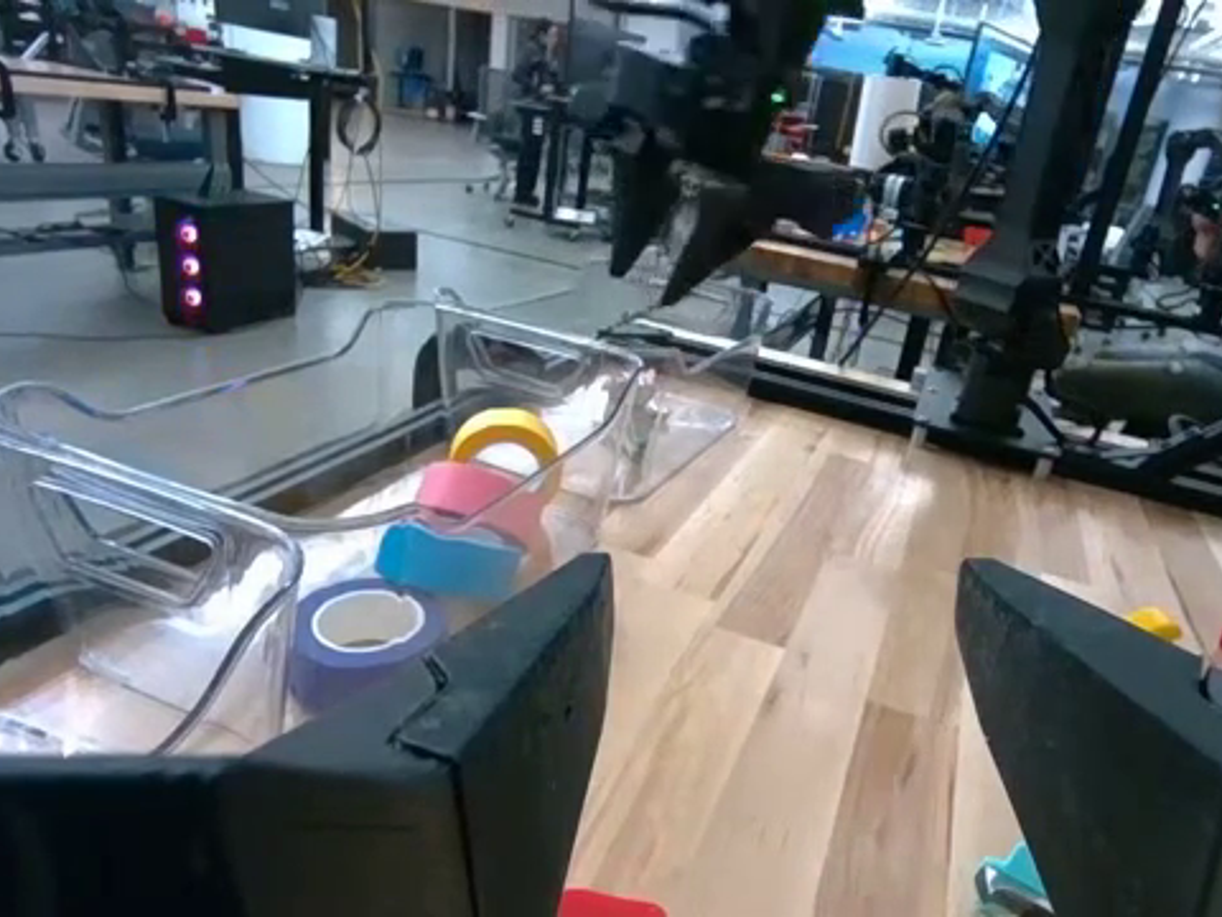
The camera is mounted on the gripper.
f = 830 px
To centre the purple tape roll @ (372, 625) in view, should the wrist camera pan right or left?
A. left
B. right
Answer: A.
Suppose a half-photo thumbnail must include the purple tape roll @ (372, 625). Which half, left or right, should it show?
A. right
B. left
Answer: B.
